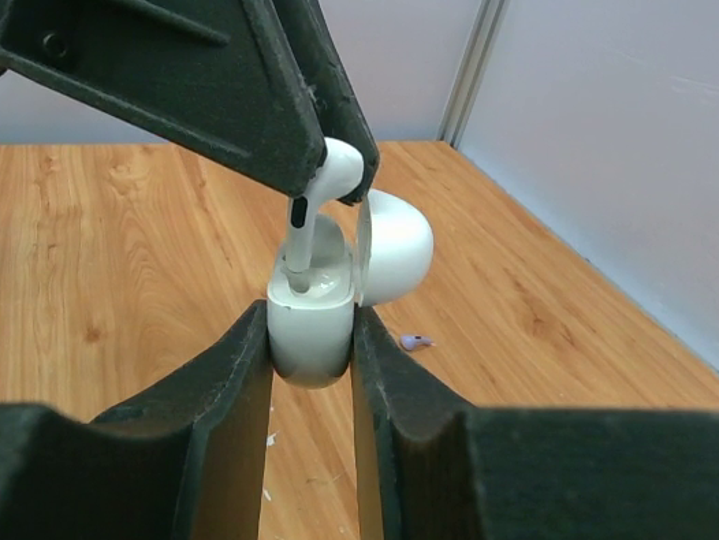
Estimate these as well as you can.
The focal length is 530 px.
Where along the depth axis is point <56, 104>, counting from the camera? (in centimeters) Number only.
65

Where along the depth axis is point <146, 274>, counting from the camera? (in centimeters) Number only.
50

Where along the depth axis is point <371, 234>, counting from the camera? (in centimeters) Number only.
12

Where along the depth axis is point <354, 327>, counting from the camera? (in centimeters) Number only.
13

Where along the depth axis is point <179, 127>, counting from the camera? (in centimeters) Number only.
11

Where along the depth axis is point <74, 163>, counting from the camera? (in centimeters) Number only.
62

